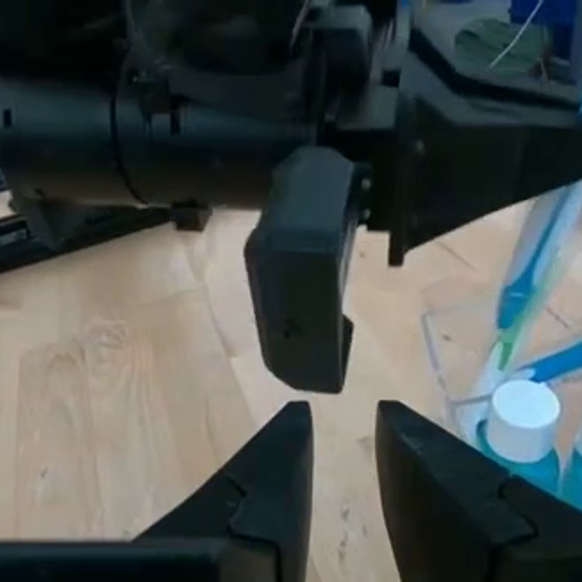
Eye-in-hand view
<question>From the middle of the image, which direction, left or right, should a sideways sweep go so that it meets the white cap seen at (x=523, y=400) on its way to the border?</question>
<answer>Right</answer>
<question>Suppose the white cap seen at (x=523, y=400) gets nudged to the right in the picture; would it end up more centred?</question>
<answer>No</answer>
